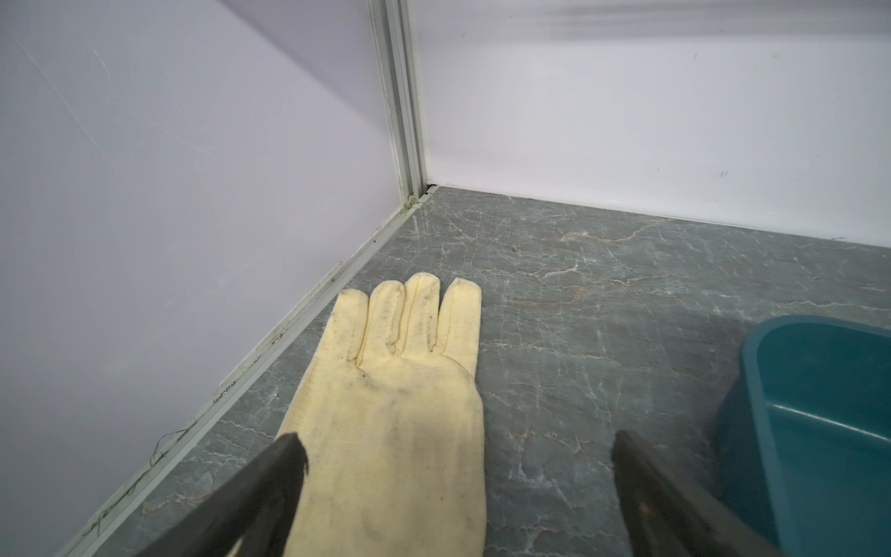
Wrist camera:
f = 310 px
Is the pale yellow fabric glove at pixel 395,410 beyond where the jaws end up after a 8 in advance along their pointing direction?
No
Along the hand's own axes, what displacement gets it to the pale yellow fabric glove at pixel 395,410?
Left 3.6 cm; down 8.3 cm; forward 8.9 cm
